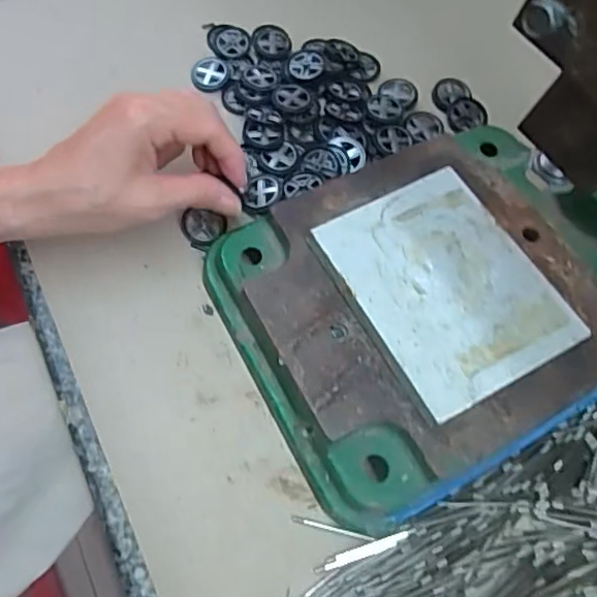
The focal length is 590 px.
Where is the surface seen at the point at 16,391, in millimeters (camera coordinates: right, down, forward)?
(-206, 65, 409)

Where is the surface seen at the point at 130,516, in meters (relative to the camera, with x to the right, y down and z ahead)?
(-0.084, 0.101, 0.294)

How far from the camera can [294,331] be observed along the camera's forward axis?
0.988ft

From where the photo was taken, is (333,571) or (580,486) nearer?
(333,571)

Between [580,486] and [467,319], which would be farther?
[580,486]

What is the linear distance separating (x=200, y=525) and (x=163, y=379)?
2.80 inches

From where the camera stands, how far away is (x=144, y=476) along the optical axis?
30.0cm

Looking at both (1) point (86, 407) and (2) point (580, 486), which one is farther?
(2) point (580, 486)

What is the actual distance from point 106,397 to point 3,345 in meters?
0.17

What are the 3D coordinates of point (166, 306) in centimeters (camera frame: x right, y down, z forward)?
(-7.9, 0.2, 33.4)

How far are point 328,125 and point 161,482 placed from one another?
0.794ft

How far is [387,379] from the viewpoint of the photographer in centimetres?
30.2

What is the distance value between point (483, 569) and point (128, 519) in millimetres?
168

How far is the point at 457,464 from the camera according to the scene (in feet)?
0.97

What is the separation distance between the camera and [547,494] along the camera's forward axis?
33.5 centimetres

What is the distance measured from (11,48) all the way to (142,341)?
381mm

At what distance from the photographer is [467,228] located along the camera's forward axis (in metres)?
0.33

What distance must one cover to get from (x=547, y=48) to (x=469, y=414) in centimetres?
17.6

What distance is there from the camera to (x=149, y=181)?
29.2 centimetres

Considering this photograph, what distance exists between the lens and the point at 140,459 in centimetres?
30.3

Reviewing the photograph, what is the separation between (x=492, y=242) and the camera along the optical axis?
328mm
